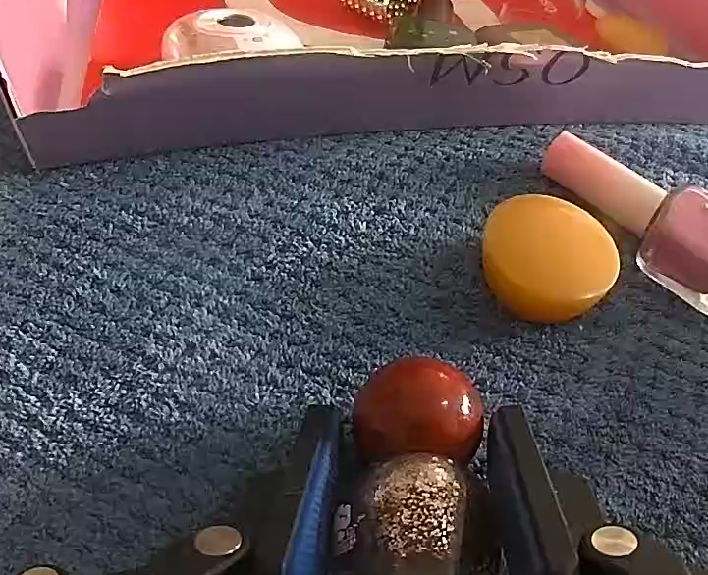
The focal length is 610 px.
Quick one: depth of the pink polish bottle at x=673, y=225?
Depth: 16.2 cm.
Is the lilac box at x=339, y=117 less than 44 cm away from where the picture was taken?
Yes
Can you estimate how far the lilac box at x=339, y=117 is from the orange disc at x=550, y=256?
Approximately 8.2 cm.
Could you estimate how far the spot at x=619, y=280 is from the camera?
Depth: 16.9 cm.
Which one is closer to the lens, the blue textured cloth at x=25, y=333 or the round red cap at x=418, y=409, in this image?
The round red cap, by the look of it.
